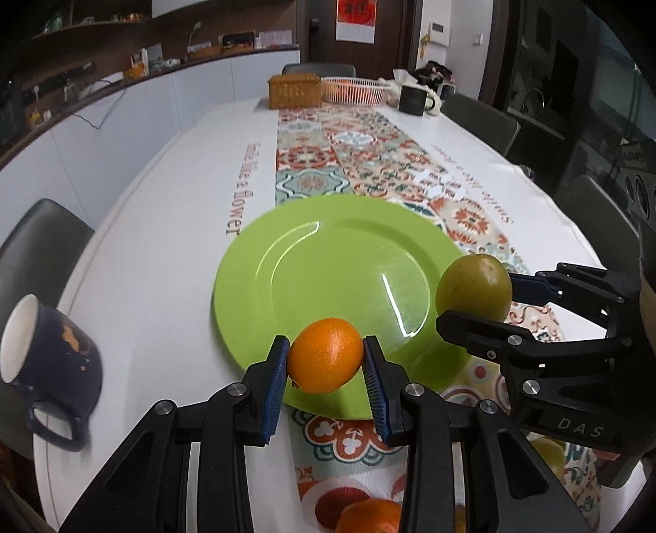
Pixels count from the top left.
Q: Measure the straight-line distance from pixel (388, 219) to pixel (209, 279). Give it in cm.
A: 18.4 cm.
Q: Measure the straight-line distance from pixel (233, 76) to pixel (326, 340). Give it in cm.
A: 185.3 cm.
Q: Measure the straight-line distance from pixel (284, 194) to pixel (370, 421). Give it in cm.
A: 26.6 cm.
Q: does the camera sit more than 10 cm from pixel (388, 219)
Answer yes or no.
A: Yes.
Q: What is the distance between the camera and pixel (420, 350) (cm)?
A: 16.7 cm.
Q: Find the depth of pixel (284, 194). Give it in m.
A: 0.302 m.
